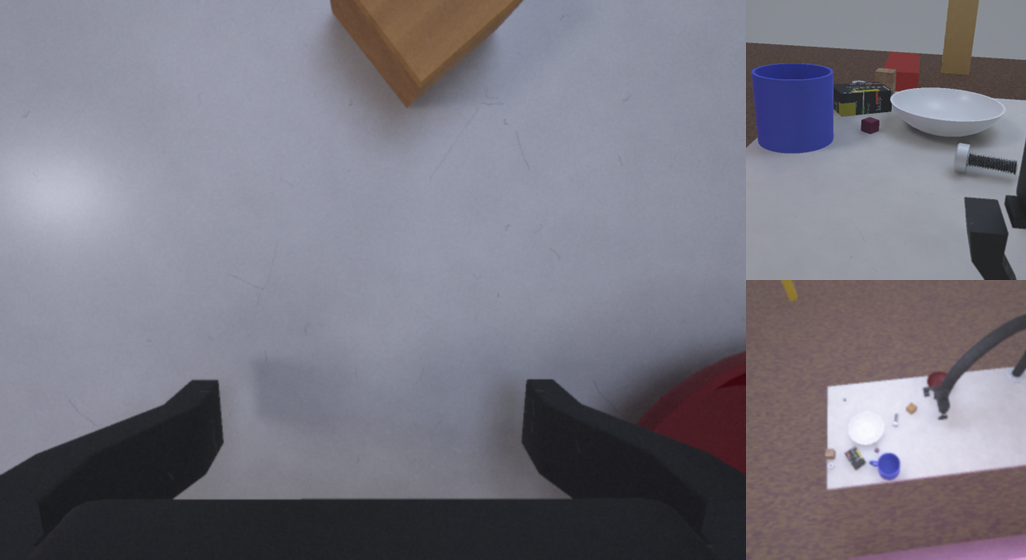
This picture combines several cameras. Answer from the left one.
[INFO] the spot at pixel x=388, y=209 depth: 156 millimeters
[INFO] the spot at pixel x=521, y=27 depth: 144 millimeters
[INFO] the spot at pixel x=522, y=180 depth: 155 millimeters
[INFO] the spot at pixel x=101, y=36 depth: 142 millimeters
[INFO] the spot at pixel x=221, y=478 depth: 177 millimeters
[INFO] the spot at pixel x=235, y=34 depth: 143 millimeters
